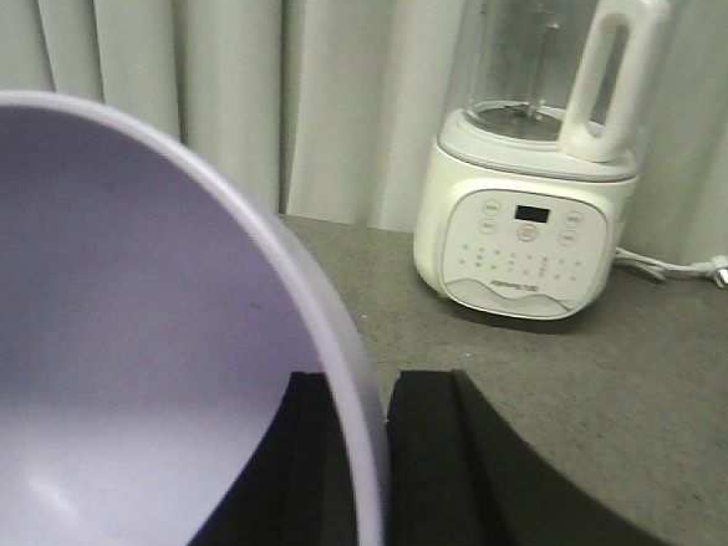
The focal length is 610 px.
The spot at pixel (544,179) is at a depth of 54.5 cm.
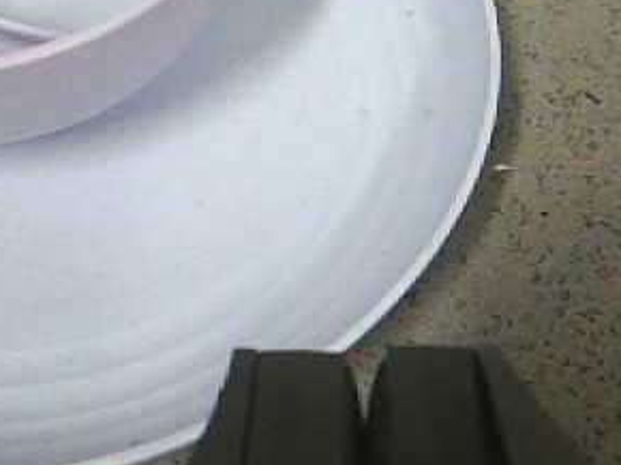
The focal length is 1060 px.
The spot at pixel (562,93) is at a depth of 27.8 cm.
